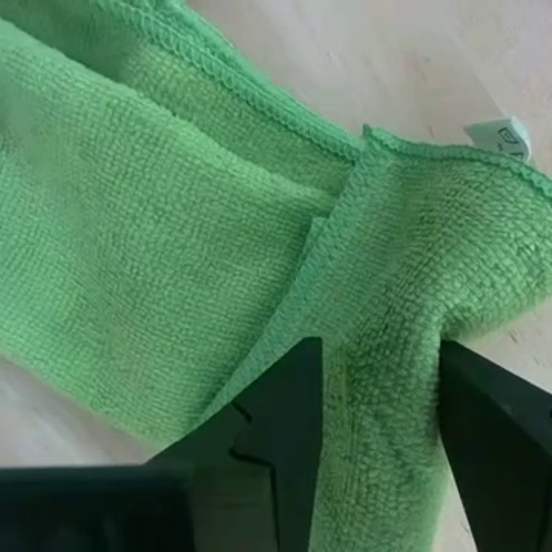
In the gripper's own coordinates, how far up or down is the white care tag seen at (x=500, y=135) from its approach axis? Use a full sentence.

In the gripper's frame, the vertical correction needed to align with the white care tag seen at (x=500, y=135) is 0.043 m up.

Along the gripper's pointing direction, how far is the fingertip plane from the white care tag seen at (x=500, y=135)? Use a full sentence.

For the fingertips to be even with the white care tag seen at (x=500, y=135), the arm must advance 0.056 m.

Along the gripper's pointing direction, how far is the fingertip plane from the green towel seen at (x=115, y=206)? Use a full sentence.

For the fingertips to be even with the green towel seen at (x=115, y=206), the arm must advance 0.036 m.

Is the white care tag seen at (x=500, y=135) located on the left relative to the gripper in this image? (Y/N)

N

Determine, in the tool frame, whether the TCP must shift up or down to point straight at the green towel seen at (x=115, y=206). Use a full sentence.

For pointing at the green towel seen at (x=115, y=206), the required vertical shift in the gripper's frame is up.

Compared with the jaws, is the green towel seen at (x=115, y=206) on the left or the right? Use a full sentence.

Horizontally, the green towel seen at (x=115, y=206) is offset from the gripper to the left.

